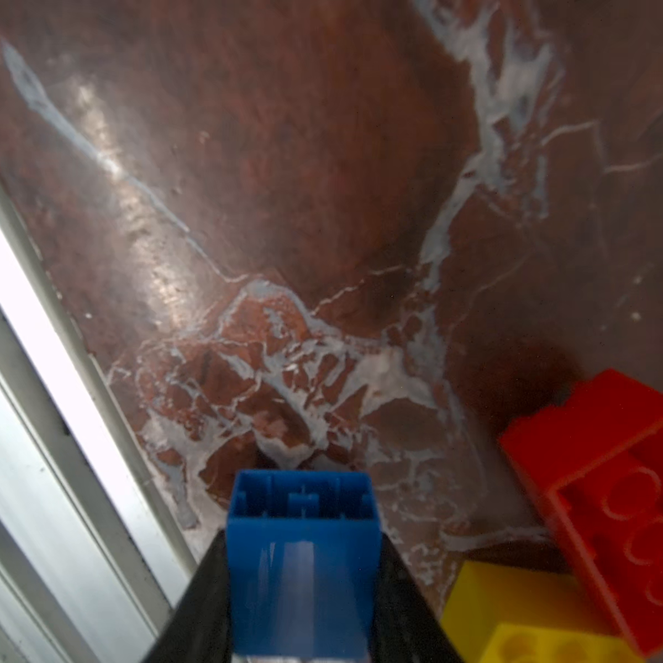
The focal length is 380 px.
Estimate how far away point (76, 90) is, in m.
0.074
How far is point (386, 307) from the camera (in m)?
0.090
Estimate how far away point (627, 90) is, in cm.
7.9
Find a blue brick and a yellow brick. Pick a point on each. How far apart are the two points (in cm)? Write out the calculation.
Blue brick: at (304, 519), depth ≈ 8.2 cm
Yellow brick: at (517, 615), depth ≈ 10.0 cm
Gap across the image ≈ 6.6 cm
Depth gap = 10.0 - 8.2 = 1.8 cm
Distance = √(gap across the image² + depth gap²) = √(6.6² + 1.8²) = 6.8 cm
